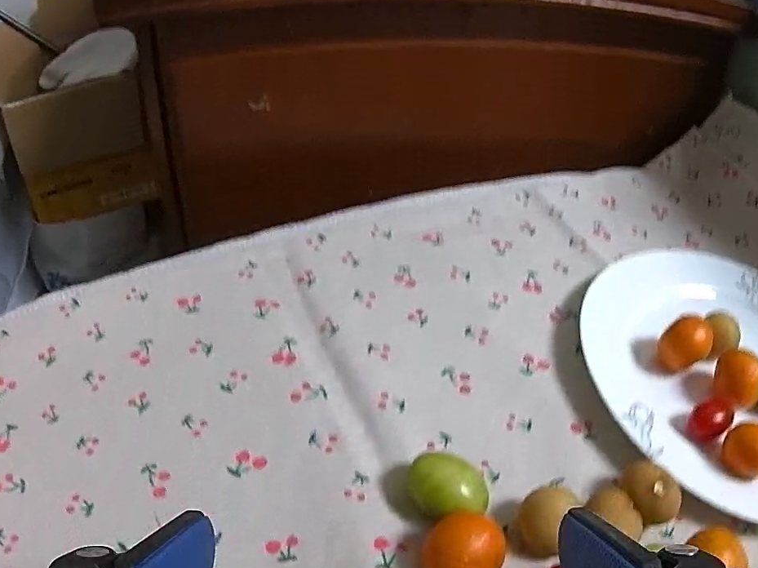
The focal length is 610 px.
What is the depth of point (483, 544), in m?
0.219
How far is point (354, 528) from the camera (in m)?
0.247
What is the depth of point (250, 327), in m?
0.319
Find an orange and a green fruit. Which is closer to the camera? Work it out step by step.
Orange: pixel (461, 553), depth ≈ 21.6 cm
Green fruit: pixel (448, 483), depth ≈ 24.1 cm
Compare the depths: 21.6 < 24.1
Closer: orange
